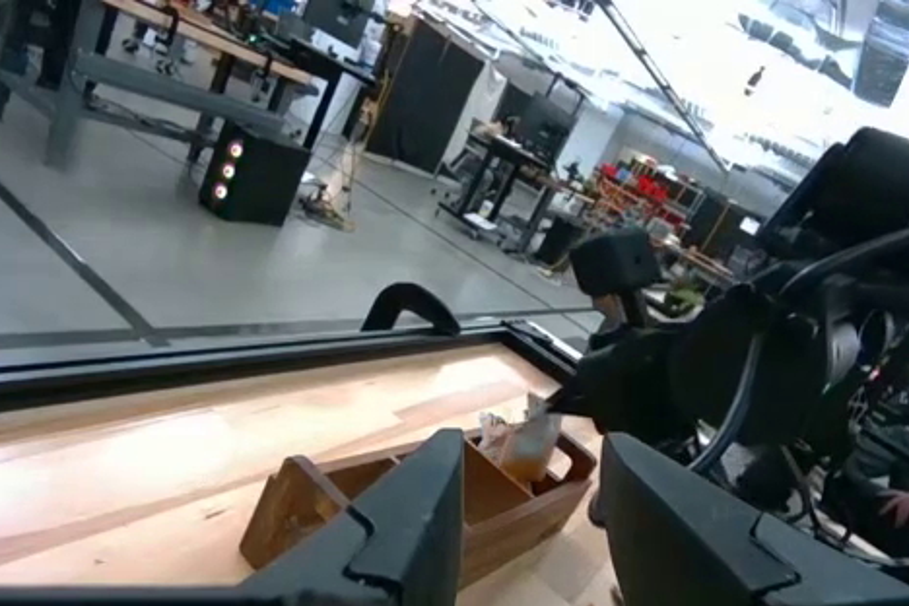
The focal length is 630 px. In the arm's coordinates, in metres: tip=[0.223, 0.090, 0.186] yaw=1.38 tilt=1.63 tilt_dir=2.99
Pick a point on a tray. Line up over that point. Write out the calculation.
Tray: pixel (496, 538)
Where the gripper would land: below the picture
Gap right in the picture ≈ 0.072 m
Gap up in the picture ≈ 0.247 m
Picture right, in the arm's axes = (cos(yaw), sin(yaw)) = (cos(1.38), sin(1.38)) = (0.190, 0.982)
Picture up, in the arm's axes = (-sin(yaw), cos(yaw)) = (-0.982, 0.190)
Move = gap right × picture right + gap up × picture up = 0.072 × (0.190, 0.982) + 0.247 × (-0.982, 0.190) = (-0.229, 0.118) m
Goal = tip + move = (0.223, 0.090) + (-0.229, 0.118) = (-0.006, 0.208) m
Length of the move = √((-0.229)² + 0.118²) = 0.258 m
Lined up to begin with (within 0.02 m)? 0.258 ≥ 0.02, so no
